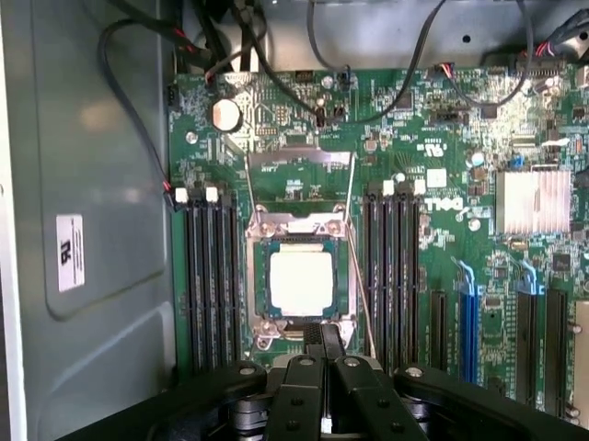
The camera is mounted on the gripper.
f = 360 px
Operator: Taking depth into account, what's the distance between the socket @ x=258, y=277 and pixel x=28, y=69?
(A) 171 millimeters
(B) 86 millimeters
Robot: A
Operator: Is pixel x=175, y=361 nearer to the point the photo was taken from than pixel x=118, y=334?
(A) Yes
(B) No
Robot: B
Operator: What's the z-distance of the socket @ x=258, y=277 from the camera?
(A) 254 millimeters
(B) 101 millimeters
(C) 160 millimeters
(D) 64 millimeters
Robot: A
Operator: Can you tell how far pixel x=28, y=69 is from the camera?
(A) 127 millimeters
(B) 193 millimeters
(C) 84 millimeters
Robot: A
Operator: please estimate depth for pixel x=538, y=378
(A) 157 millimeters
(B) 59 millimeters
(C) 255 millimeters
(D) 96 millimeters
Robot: C
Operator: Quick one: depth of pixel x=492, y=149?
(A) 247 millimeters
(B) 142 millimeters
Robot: A
